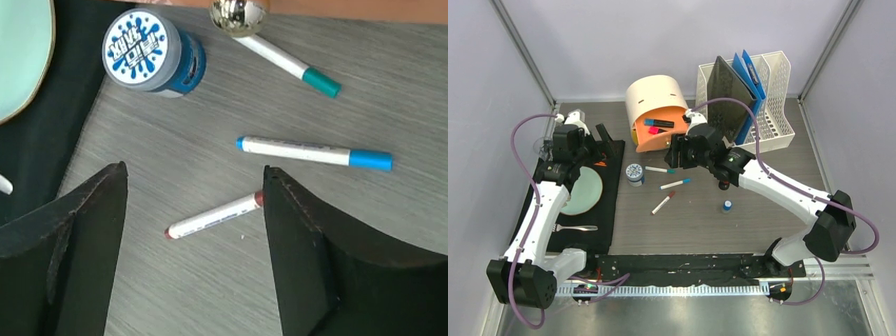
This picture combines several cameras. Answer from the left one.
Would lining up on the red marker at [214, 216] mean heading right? Yes
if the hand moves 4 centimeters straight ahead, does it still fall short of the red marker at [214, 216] Yes
